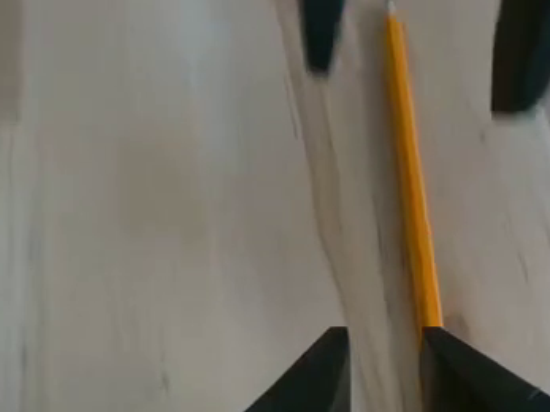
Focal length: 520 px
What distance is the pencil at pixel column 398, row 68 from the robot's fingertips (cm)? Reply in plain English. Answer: Approximately 11.5 centimetres.
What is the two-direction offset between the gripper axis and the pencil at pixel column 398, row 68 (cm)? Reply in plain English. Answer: Shift 0.8 centimetres to the right and 5.4 centimetres up.
